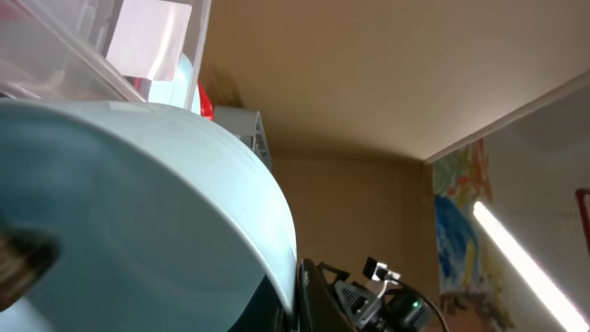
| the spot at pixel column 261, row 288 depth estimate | 7 centimetres |
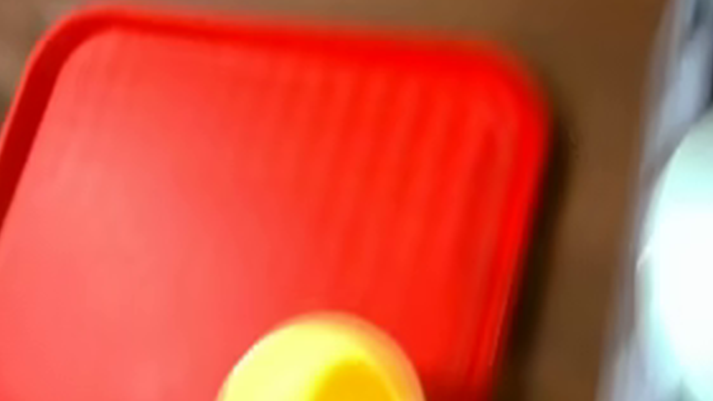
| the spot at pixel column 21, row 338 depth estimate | 44 centimetres |
